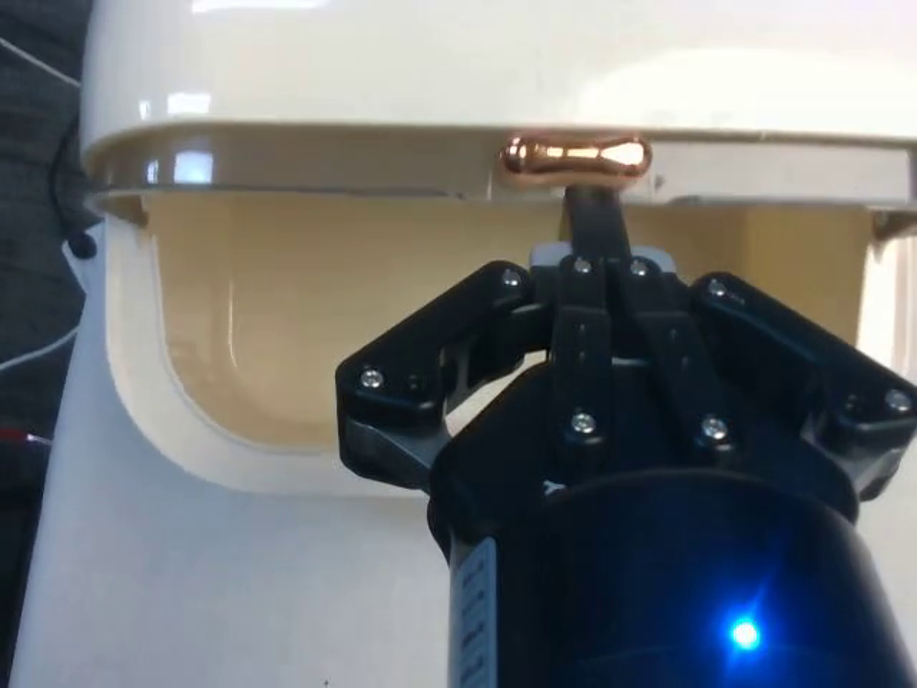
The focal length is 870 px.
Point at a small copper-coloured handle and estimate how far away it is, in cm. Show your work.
Pixel: (533, 161)
Endpoints: (499, 163), (649, 163)
Apparent size = 649 - 499 = 150 px
Physical size: about 4.4 cm
Depth = focal length * physical size / apparent size = 870 * 4.4 / 150 = 25.5 cm
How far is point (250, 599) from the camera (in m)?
0.52
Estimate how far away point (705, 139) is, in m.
0.26
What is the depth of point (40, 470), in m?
1.33
